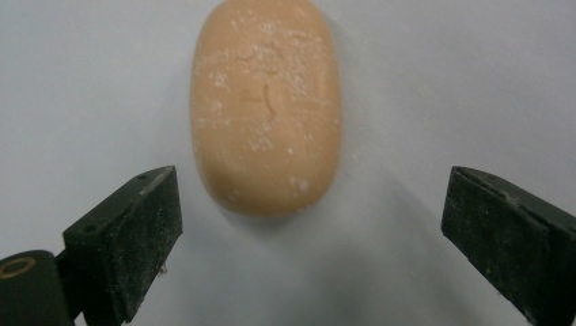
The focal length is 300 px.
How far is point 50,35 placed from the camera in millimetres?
147

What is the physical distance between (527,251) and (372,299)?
63 millimetres

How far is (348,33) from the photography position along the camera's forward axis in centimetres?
13.2

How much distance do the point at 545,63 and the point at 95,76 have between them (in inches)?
7.85

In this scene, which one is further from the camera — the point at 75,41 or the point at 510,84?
the point at 75,41

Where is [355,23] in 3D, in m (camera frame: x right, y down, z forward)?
(0.030, -0.063, 0.132)

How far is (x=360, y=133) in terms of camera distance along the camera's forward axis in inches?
4.87

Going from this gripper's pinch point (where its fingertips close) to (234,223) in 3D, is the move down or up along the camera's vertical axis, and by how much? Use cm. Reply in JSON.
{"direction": "down", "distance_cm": 1.9}

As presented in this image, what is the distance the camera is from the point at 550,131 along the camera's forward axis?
117 mm

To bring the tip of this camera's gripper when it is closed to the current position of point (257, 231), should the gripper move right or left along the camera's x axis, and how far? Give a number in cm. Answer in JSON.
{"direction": "left", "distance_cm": 2.1}

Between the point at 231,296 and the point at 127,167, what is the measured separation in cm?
7.2

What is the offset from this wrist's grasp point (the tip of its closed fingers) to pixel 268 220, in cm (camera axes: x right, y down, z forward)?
(-1.7, 1.7, 0.9)

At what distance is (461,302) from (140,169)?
0.141 meters

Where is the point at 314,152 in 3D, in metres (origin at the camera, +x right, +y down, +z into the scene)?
(0.009, -0.003, 0.100)

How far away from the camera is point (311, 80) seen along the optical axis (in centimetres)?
10.4

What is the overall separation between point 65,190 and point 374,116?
0.140 metres

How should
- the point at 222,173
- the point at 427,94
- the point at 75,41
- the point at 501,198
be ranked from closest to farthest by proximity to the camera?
the point at 501,198
the point at 222,173
the point at 427,94
the point at 75,41

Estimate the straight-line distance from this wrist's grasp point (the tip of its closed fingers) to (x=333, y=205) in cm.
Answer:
1.7

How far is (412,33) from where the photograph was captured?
0.129 meters

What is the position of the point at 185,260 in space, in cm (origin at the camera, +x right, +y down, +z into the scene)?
(-4.2, 4.0, 12.1)

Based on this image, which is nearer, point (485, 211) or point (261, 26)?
point (485, 211)

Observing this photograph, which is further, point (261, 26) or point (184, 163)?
point (184, 163)

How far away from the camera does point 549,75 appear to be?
12.1 cm

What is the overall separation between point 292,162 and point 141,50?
0.098 m

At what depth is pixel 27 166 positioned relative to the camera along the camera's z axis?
135mm

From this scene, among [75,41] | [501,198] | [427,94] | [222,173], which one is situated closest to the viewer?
[501,198]

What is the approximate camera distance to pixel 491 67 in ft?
0.405
